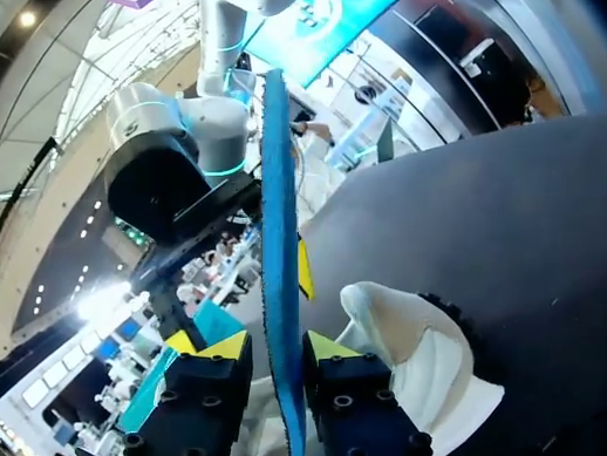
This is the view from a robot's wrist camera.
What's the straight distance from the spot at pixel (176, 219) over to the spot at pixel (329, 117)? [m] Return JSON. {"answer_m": 5.220}
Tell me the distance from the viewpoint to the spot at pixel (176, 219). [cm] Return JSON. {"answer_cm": 17.7}
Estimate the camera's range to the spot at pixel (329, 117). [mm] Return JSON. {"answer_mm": 4817}
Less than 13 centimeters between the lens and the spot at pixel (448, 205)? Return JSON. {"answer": false}
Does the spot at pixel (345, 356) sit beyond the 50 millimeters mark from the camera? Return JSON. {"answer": true}
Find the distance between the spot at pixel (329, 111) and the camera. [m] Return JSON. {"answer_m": 4.645}
